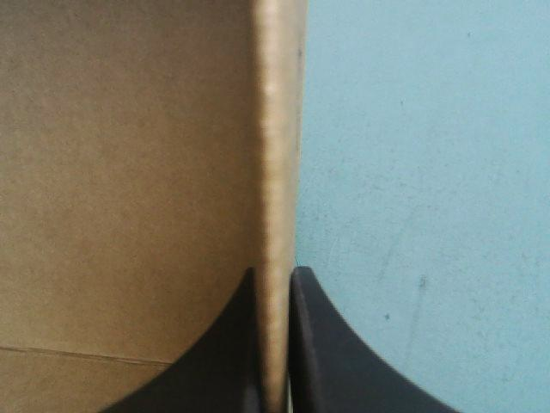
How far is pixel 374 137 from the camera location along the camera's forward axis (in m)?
0.350

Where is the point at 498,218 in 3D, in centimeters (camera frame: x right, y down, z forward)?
(17.7, 2.5, 33.7)

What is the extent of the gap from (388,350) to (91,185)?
0.804ft

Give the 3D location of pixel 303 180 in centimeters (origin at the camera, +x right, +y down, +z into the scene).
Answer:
(2.4, -0.5, 34.2)

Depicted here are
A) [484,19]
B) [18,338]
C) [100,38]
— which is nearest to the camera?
[100,38]

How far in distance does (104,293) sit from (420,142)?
269 mm

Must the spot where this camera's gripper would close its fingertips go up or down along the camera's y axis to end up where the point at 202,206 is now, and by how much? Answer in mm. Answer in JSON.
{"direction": "up", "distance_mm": 24}

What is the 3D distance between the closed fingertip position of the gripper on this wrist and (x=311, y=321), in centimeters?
3.4

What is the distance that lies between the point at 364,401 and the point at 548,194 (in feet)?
1.145

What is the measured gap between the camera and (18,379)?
188mm

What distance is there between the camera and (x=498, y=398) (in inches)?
12.16

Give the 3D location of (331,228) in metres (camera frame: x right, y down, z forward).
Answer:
(0.045, 0.033, 0.333)

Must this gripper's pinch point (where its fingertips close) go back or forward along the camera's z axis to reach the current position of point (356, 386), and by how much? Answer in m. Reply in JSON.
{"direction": "back", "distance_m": 0.056}

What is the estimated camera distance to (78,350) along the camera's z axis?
190 mm

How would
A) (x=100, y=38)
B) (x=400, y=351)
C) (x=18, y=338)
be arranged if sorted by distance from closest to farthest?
(x=100, y=38)
(x=18, y=338)
(x=400, y=351)

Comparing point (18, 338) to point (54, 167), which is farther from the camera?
point (18, 338)

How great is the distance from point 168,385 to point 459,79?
0.364 meters

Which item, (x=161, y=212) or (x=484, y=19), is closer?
(x=161, y=212)

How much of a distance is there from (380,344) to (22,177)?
25.9 centimetres

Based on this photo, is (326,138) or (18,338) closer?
(18,338)

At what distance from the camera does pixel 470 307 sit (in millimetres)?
322

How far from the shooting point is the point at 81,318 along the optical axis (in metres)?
0.186

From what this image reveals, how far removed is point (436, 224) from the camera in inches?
13.20

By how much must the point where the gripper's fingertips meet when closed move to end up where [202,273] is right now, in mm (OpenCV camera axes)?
(-31, 4, 53)

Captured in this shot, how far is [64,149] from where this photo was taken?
16.7 centimetres

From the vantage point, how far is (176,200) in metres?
0.168

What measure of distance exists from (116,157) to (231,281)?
6.8cm
